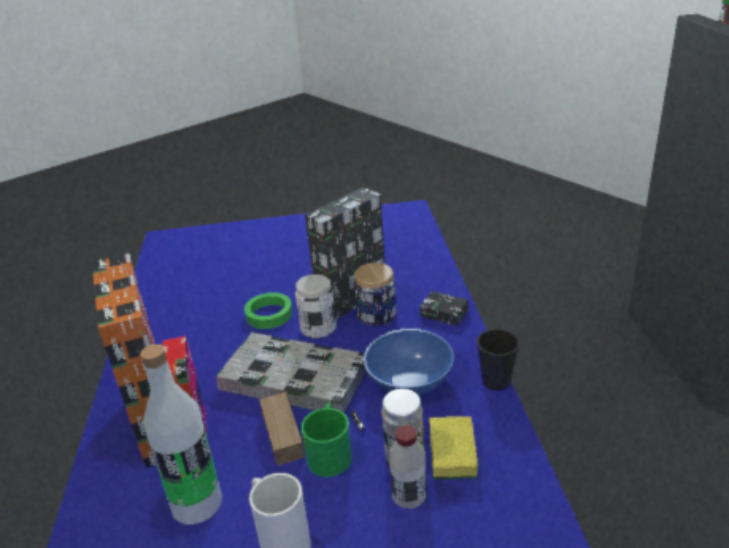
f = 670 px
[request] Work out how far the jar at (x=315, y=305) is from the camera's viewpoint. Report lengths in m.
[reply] Looks like 1.34 metres.
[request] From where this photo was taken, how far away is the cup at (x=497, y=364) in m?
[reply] Roughly 1.18 metres.
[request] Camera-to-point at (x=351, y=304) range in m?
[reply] Somewhere near 1.46 metres.
